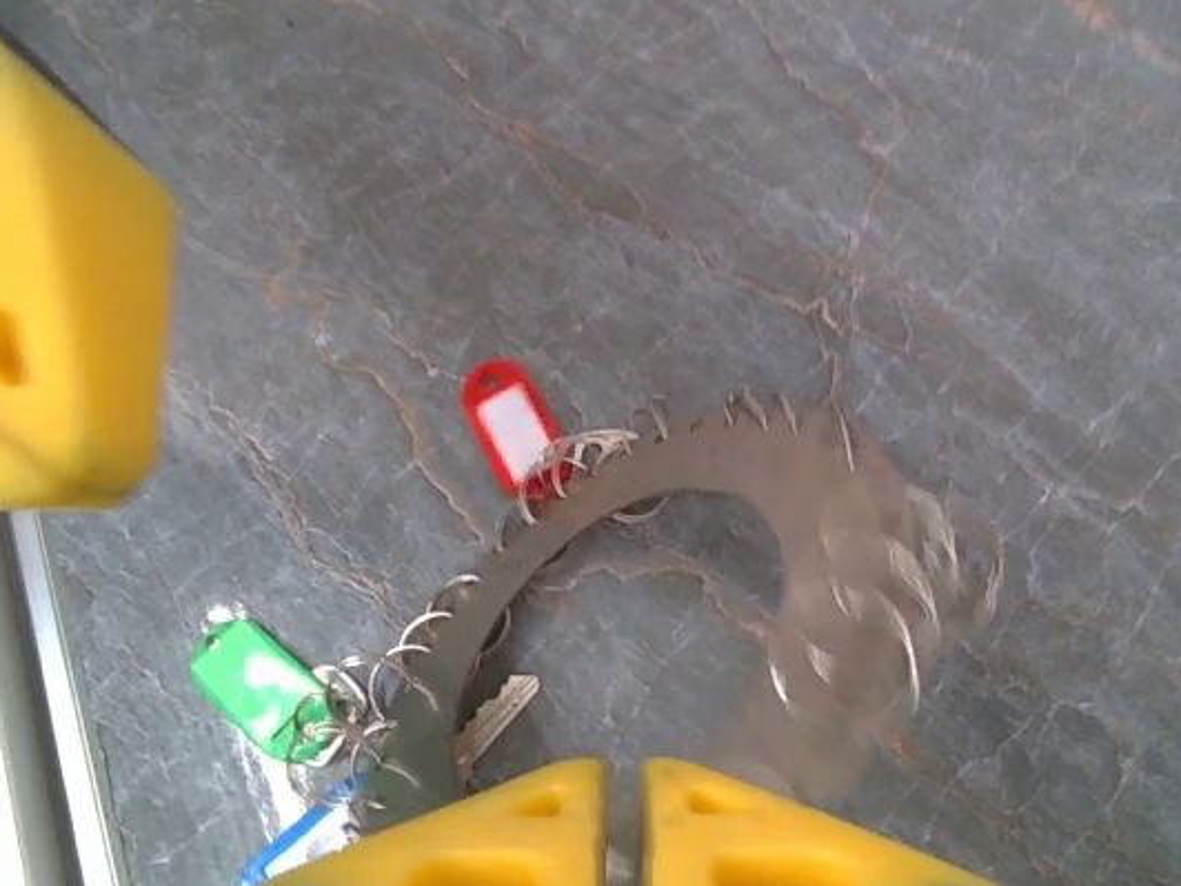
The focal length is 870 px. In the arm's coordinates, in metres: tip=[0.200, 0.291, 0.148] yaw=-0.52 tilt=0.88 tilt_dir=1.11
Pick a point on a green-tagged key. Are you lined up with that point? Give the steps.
Green-tagged key: at (254, 680)
Going straight down, the gripper lands at: (669, 833)
Gap right in the picture ≈ -0.113 m
Gap up in the picture ≈ 0.039 m
Picture right, in the arm's axes = (cos(yaw), sin(yaw)) = (cos(-0.52), sin(-0.52)) = (0.868, -0.497)
Picture up, in the arm's axes = (-sin(yaw), cos(yaw)) = (0.497, 0.868)
Move = gap right · picture right + gap up · picture up = -0.113 · (0.868, -0.497) + 0.039 · (0.497, 0.868) = (-0.079, 0.090) m
Goal = tip + move = (0.200, 0.291) + (-0.079, 0.090) = (0.121, 0.381) m
Distance to move = √((-0.079)² + 0.090²) = 0.120 m
Lined up (within 0.02 m)? 0.120 ≥ 0.02, so no
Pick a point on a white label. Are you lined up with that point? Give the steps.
White label: at (511, 423)
Going straight down, the gripper lands at: (669, 833)
Gap right in the picture ≈ -0.045 m
Gap up in the picture ≈ 0.114 m
Picture right, in the arm's axes = (cos(yaw), sin(yaw)) = (cos(-0.52), sin(-0.52)) = (0.868, -0.497)
Picture up, in the arm's axes = (-sin(yaw), cos(yaw)) = (0.497, 0.868)
Move = gap right · picture right + gap up · picture up = -0.045 · (0.868, -0.497) + 0.114 · (0.497, 0.868) = (0.018, 0.121) m
Goal = tip + move = (0.200, 0.291) + (0.018, 0.121) = (0.218, 0.412) m
Distance to move = √(0.018² + 0.121²) = 0.122 m
Lined up (within 0.02 m)? 0.122 ≥ 0.02, so no
